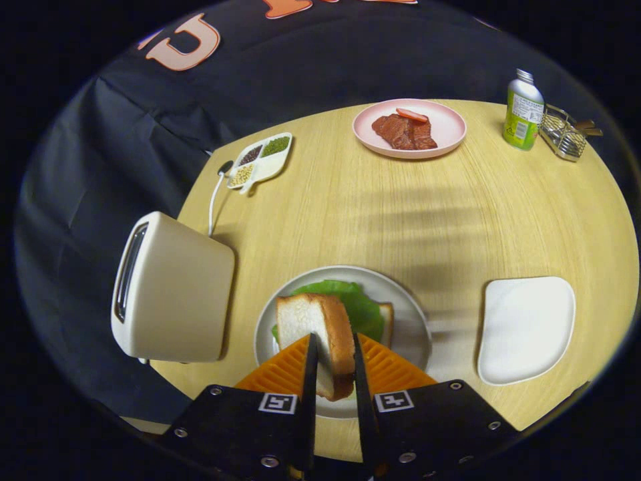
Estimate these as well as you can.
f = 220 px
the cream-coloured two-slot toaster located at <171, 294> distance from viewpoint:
0.213 m
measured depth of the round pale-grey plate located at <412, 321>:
0.186 m
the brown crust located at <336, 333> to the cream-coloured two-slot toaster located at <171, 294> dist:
0.212 m
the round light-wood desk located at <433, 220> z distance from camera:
0.244 m
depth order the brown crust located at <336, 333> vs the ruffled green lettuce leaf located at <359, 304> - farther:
the ruffled green lettuce leaf
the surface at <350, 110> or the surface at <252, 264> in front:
the surface at <252, 264>
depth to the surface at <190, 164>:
0.834 m
